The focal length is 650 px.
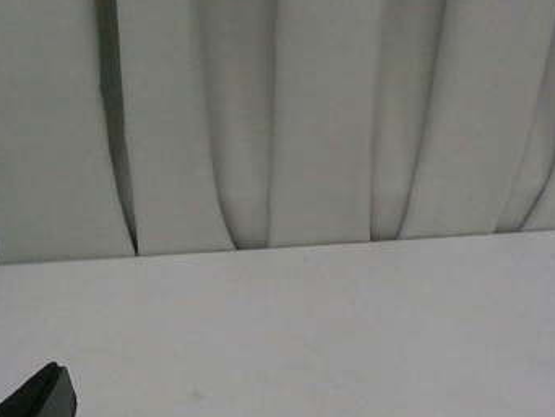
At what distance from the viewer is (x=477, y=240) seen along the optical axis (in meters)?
0.633

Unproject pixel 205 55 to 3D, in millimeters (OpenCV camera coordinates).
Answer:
(-54, -114, 484)

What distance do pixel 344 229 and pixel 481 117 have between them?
6.15 inches

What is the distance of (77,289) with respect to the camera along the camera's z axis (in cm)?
55.3

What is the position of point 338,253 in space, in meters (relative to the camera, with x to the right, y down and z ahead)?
(0.057, 0.043, 0.612)

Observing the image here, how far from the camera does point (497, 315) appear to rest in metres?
0.533

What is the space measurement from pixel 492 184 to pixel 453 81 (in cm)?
12.2

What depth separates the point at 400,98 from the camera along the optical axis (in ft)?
1.737

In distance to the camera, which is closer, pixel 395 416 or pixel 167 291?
pixel 395 416

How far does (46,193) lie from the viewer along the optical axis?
1.745ft

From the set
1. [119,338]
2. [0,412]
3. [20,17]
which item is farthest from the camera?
[119,338]

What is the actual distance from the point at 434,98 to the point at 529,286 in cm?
18.9

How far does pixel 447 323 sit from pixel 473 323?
0.069ft

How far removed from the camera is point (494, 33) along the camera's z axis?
1.588 feet

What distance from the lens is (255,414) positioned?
0.438 meters

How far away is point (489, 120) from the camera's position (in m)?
0.535

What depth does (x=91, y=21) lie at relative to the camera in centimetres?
45.1

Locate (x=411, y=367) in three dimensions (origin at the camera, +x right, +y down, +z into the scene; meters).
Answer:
(0.099, 0.118, 0.481)

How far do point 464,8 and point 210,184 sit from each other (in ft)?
0.787

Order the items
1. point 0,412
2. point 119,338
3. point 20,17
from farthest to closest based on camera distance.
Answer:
point 119,338
point 20,17
point 0,412

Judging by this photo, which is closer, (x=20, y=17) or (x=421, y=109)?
(x=20, y=17)
